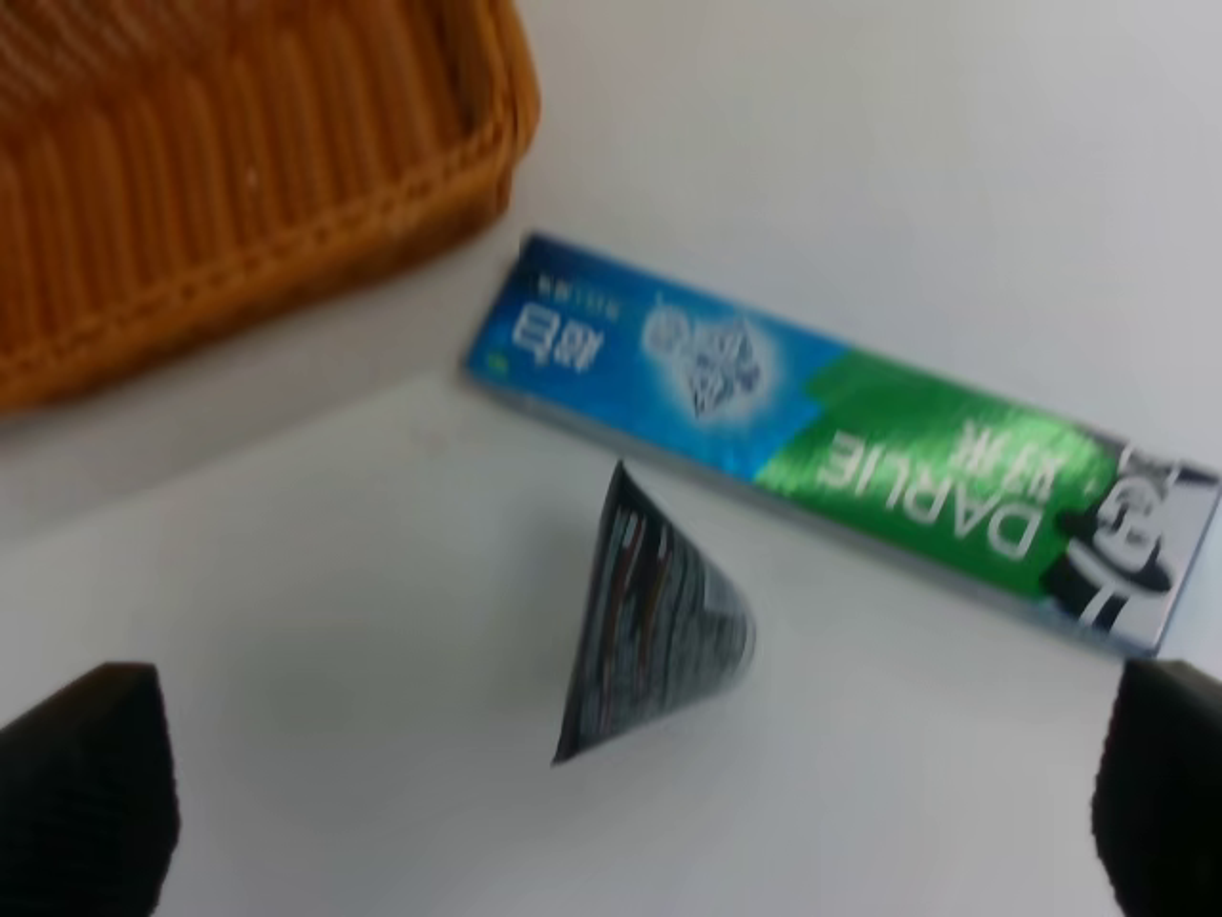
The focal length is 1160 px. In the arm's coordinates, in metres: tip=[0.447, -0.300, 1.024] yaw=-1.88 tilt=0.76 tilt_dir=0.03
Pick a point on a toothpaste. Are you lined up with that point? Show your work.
Toothpaste: pixel (1058, 514)
Going straight down, the gripper lands at: (855, 802)
Error right in the image ≈ 0.067 m
Error up in the image ≈ 0.078 m
Image right, in the arm's axes = (cos(yaw), sin(yaw)) = (cos(-1.88), sin(-1.88)) = (-0.304, -0.953)
Image up, in the arm's axes = (-sin(yaw), cos(yaw)) = (0.953, -0.304)
Move = error right × image right + error up × image up = 0.067 × (-0.304, -0.953) + 0.078 × (0.953, -0.304) = (0.054, -0.088) m
Target = tip + move = (0.447, -0.300) + (0.054, -0.088) = (0.501, -0.388) m
Length of the move = √(0.054² + (-0.088)²) = 0.103 m
Lined up (within 0.02 m)? 0.103 ≥ 0.02, so no
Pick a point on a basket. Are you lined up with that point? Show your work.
Basket: pixel (218, 163)
Going straight down, the gripper lands at: (855, 802)
Error right in the image ≈ -0.235 m
Error up in the image ≈ 0.252 m
Image right, in the arm's axes = (cos(yaw), sin(yaw)) = (cos(-1.88), sin(-1.88)) = (-0.304, -0.953)
Image up, in the arm's axes = (-sin(yaw), cos(yaw)) = (0.953, -0.304)
Move = error right × image right + error up × image up = -0.235 × (-0.304, -0.953) + 0.252 × (0.953, -0.304) = (0.312, 0.147) m
Target = tip + move = (0.447, -0.300) + (0.312, 0.147) = (0.759, -0.153) m
Length of the move = √(0.312² + 0.147²) = 0.345 m
Lined up (within 0.02 m)? 0.345 ≥ 0.02, so no
